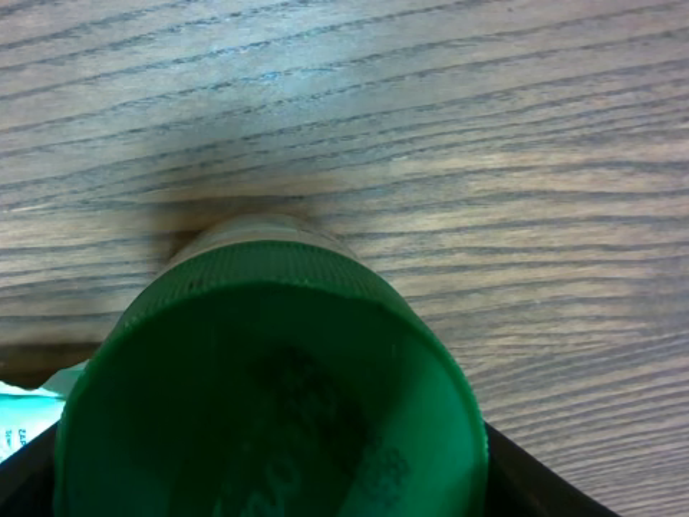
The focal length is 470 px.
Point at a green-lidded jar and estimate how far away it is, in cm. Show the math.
Position in the image: (273, 401)
Edges: (88, 366), (457, 366)
Span in the image = 457 - 88 = 369 px
Physical span ≈ 5.2 cm
Distance from the camera = focal length * physical span / span in the image = 470 * 5.2 / 369 = 6.6 cm
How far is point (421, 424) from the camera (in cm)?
6.6
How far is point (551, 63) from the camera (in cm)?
14.1
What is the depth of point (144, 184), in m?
0.141
